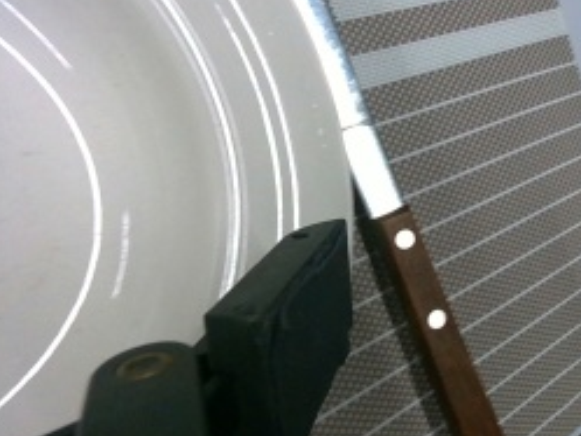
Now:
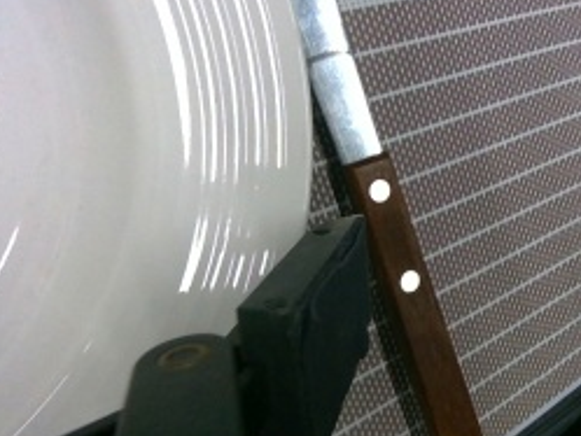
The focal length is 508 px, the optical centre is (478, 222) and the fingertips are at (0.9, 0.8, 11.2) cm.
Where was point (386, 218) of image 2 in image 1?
[411, 263]
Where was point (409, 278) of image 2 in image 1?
[435, 317]
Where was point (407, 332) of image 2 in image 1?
[437, 367]
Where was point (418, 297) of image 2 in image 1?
[445, 334]
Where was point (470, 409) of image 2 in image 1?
out of view
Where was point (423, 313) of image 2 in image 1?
[450, 348]
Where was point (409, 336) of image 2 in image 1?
[439, 371]
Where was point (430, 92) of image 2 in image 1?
[440, 151]
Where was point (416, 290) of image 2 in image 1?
[442, 327]
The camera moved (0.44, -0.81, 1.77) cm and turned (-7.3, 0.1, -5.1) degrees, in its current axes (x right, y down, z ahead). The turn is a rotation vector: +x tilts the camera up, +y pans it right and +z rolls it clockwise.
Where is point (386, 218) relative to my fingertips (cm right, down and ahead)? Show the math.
Match in image 1: (411, 263)
Lens distortion: small
Corrected for the turn = (411, 263) rotated by (7.3, -0.1, 5.1) degrees = (410, 192)
Parallax in y = 192 - 218 = -26 px
Pixels from centre = 192 - 222 = -30 px
Depth = (focal length * move down - pixels from centre * move ahead) / parallax = (508 * (-0.81) - (-30) * 1.77) / (-26) = (-411.48 - (-53.1)) / (-26) = -358.38 / (-26) = 13.8 cm
Right of the camera = (x - centre x) * depth / focal length = (386 - 478) * 13.8 / 508 = -2.5 cm
Down from the camera = (y - centre y) * depth / focal length = (218 - 222) * 13.8 / 508 = -0.1 cm
From the fingertips = (right, down, depth) - fingertips = (-2.5, -0.1, 13.8) - (0.9, 0.8, 11.2) = (-3.4, -0.9, 2.6) cm
Is that point where the fingertips would close? no
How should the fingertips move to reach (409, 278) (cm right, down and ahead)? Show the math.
Match in image 1: (435, 317)
Lens distortion: small
Corrected for the turn = (435, 317) rotated by (7.3, -0.1, 5.1) degrees = (429, 247)
Parallax in y = 247 - 278 = -31 px
Pixels from centre = 247 - 222 = 25 px
Depth = (focal length * move down - pixels from centre * move ahead) / parallax = (508 * (-0.81) - 25 * 1.77) / (-31) = (-411.48 - 44.25) / (-31) = -455.73 / (-31) = 14.7 cm
Right of the camera = (x - centre x) * depth / focal length = (409 - 478) * 14.7 / 508 = -2.0 cm
Down from the camera = (y - centre y) * depth / focal length = (278 - 222) * 14.7 / 508 = 1.6 cm
From the fingertips = (right, down, depth) - fingertips = (-2.0, 1.6, 14.7) - (0.9, 0.8, 11.2) = (-2.9, 0.8, 3.5) cm
Is that point where the fingertips would close? no
